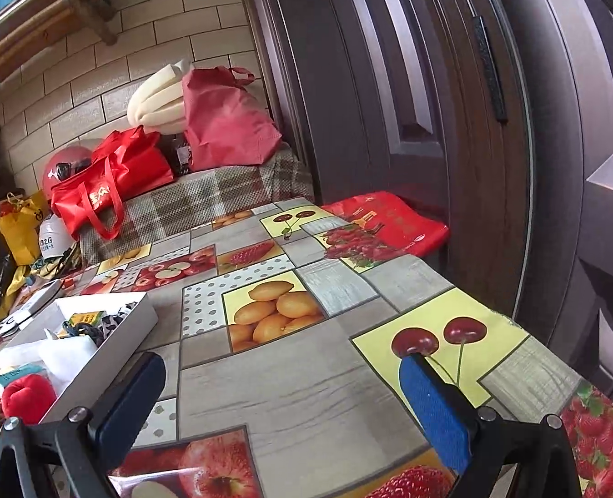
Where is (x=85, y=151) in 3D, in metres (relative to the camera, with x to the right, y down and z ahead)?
(-0.765, -0.369, 0.717)

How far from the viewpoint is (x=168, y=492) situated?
0.110 m

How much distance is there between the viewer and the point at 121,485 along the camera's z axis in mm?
107

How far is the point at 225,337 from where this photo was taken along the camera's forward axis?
0.874 ft

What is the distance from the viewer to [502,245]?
316 millimetres

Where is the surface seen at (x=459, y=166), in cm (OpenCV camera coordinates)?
(22.2, -12.2, 34.8)

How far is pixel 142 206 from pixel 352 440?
77.8cm

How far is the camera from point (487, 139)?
286 millimetres

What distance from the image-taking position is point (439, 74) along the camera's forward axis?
0.435 m

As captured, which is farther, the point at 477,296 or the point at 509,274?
the point at 477,296

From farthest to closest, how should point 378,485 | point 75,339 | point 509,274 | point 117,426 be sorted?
point 509,274
point 75,339
point 378,485
point 117,426

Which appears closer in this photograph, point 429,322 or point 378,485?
point 378,485

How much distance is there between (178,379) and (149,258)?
0.405 meters

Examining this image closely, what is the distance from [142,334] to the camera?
0.276 meters

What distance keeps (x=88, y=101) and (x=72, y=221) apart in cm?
58.2

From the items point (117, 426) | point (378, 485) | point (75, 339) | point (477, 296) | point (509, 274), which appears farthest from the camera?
point (477, 296)

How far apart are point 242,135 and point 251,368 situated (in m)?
0.629

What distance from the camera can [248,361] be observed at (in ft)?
0.752

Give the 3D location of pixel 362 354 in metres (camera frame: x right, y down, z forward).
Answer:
(0.047, 0.084, 0.213)

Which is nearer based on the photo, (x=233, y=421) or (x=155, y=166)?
(x=233, y=421)

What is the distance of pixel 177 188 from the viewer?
70.9cm

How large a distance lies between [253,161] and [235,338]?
55.1 centimetres

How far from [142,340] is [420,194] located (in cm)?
65.9
